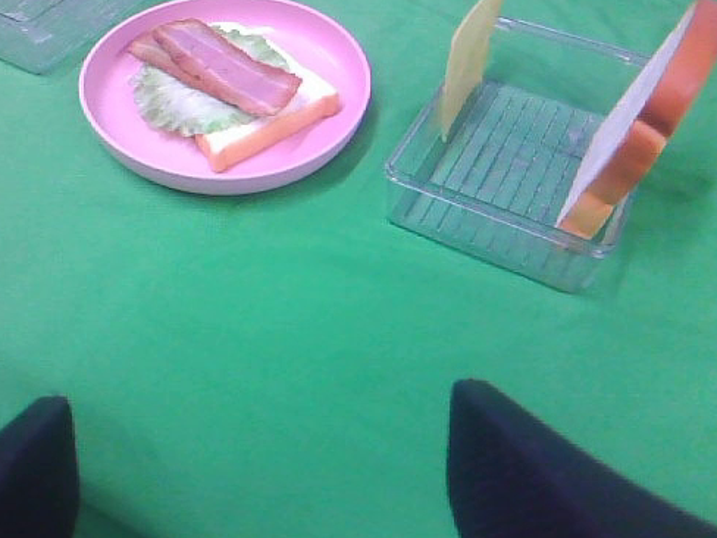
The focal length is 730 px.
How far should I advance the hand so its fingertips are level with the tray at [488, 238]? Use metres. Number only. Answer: 0.307
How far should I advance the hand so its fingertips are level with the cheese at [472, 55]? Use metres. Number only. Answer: 0.416
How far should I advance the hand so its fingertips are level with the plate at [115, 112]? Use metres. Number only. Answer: 0.422
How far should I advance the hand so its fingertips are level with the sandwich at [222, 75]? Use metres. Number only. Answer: 0.418
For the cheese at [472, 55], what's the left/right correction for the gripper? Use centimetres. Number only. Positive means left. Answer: -16.0
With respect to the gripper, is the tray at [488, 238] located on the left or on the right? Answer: right
